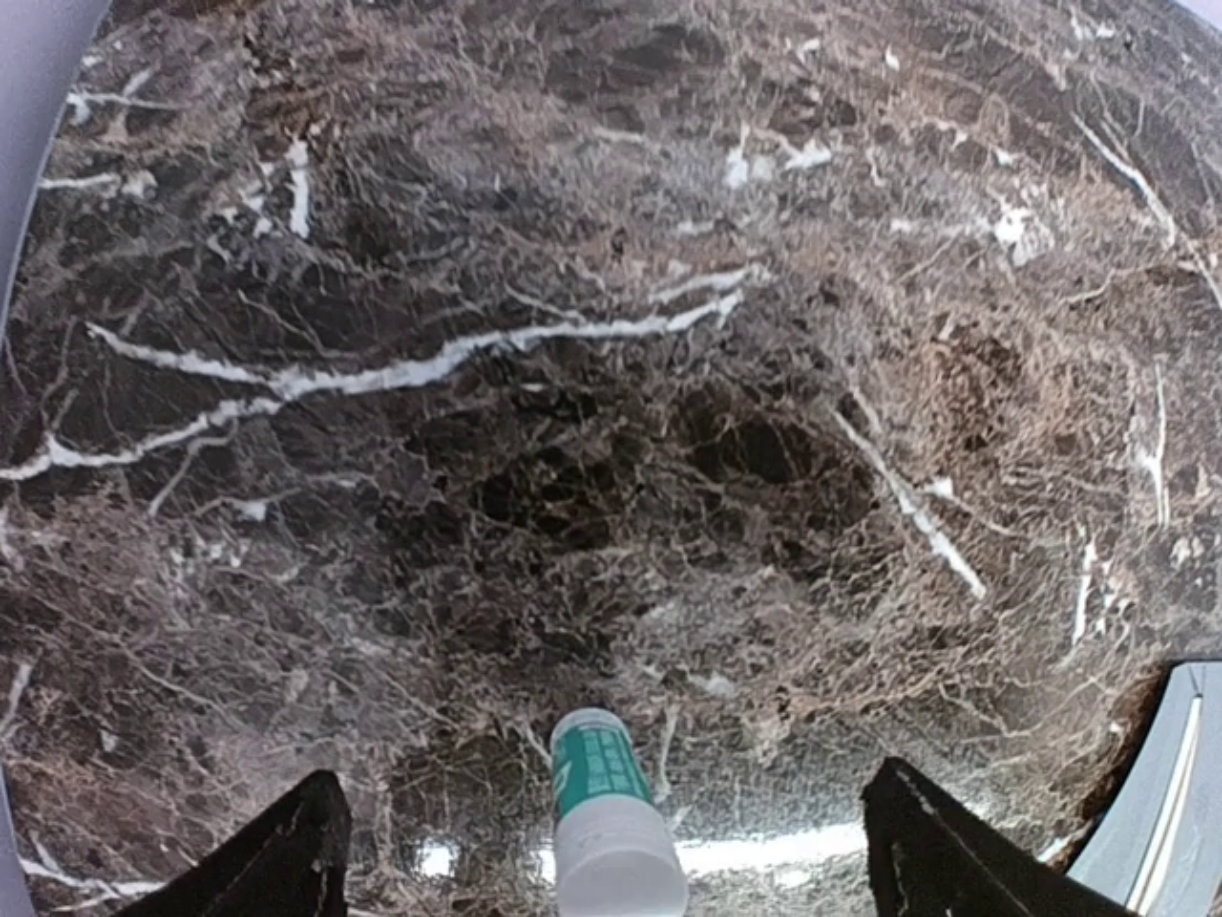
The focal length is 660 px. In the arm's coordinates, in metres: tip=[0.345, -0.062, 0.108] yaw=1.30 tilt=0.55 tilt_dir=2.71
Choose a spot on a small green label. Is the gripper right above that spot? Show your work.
Small green label: pixel (596, 763)
Going straight down, the gripper lands at: (578, 687)
Offset right in the picture ~ 0.002 m
Offset up in the picture ~ -0.008 m
Picture right, in the arm's axes = (cos(yaw), sin(yaw)) = (cos(1.30), sin(1.30)) = (0.267, 0.964)
Picture up, in the arm's axes = (-sin(yaw), cos(yaw)) = (-0.964, 0.267)
Move = offset right * picture right + offset up * picture up = 0.002 * (0.267, 0.964) + (-0.008) * (-0.964, 0.267) = (0.008, 0.000) m
Target = tip + move = (0.345, -0.062) + (0.008, 0.000) = (0.353, -0.062) m
Distance to move = sqrt(0.008**2 + 0.000**2) = 0.008 m
Lined up (within 0.02 m)? 0.008 < 0.02, so yes
